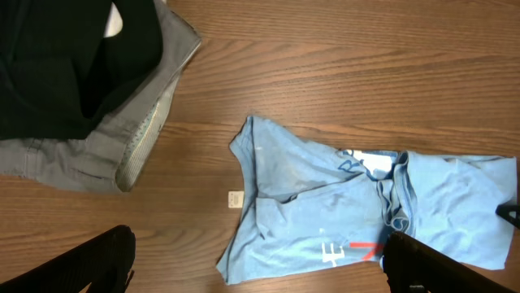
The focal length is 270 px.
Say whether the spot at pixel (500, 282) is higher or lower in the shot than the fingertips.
The spot at pixel (500, 282) is lower in the shot.
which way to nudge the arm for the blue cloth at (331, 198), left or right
I'd say right.
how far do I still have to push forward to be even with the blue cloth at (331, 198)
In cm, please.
Roughly 24.8cm.
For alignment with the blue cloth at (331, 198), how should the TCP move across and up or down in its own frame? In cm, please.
The gripper should go 10.4cm to the right and 16.8cm down.
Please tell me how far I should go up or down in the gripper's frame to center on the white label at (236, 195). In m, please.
Go 0.173m down.
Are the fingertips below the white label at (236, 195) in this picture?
Yes.
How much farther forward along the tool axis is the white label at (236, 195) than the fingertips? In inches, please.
The white label at (236, 195) is 10.2in ahead.
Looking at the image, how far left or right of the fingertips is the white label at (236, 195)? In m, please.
Roughly 0.038m to the left.
